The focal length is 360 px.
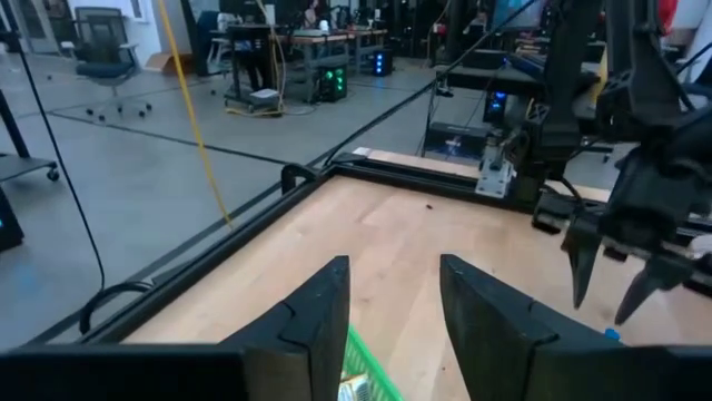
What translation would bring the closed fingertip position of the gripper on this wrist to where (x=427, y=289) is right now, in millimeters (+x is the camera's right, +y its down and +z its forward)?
(75, 86, 337)

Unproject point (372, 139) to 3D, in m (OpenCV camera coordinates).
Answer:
(0.130, -0.635, 3.567)

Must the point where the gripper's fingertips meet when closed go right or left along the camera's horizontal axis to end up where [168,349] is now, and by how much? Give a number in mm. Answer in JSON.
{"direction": "left", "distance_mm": 29}

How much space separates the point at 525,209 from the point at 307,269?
15.46 inches

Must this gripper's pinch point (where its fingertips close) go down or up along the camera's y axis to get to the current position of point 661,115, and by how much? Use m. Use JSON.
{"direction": "up", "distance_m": 0.111}

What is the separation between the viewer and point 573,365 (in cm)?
4.9

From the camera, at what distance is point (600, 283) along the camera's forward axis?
1.520ft

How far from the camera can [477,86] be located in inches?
46.66

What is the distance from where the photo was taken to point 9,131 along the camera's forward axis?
2.440 m

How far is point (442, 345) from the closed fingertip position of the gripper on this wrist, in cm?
30.0

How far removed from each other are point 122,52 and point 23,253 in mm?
3196

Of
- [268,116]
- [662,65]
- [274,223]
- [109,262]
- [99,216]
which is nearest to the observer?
[662,65]

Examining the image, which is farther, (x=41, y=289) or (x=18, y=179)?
(x=18, y=179)

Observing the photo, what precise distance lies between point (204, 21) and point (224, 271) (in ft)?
17.170

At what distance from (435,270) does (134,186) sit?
272.9cm

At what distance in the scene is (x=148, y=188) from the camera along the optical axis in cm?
255.3

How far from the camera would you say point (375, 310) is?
0.413 metres

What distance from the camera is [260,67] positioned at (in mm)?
4396

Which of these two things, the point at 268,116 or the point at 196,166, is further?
the point at 268,116

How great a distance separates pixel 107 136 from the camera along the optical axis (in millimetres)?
3533

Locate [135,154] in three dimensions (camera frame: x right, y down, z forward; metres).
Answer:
(-1.961, -0.437, 3.133)

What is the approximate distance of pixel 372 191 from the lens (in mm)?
688

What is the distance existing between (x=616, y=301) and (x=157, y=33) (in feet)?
20.443

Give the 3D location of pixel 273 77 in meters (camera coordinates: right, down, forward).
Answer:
(-1.057, -1.557, 4.421)

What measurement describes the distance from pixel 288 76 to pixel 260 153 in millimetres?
2116

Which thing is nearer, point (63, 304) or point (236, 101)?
point (63, 304)

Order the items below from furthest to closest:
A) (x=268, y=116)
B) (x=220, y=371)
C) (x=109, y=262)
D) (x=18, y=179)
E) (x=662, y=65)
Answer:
(x=268, y=116) > (x=18, y=179) > (x=109, y=262) > (x=662, y=65) > (x=220, y=371)
